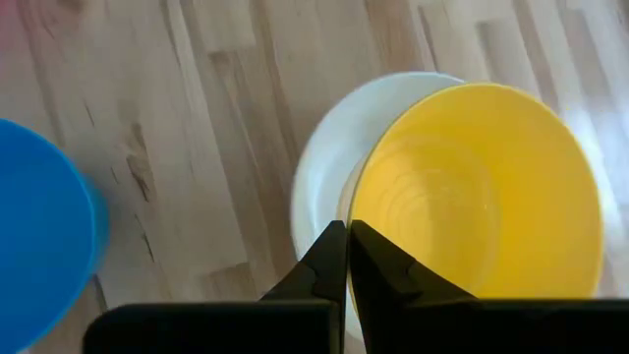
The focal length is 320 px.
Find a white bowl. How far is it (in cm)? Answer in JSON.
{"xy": [350, 129], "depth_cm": 17.9}
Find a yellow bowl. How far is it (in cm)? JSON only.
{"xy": [477, 195], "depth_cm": 15.9}
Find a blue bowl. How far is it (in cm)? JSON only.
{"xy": [53, 210], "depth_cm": 18.9}
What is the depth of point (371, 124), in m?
0.184
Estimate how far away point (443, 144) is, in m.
0.150
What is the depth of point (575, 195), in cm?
13.7
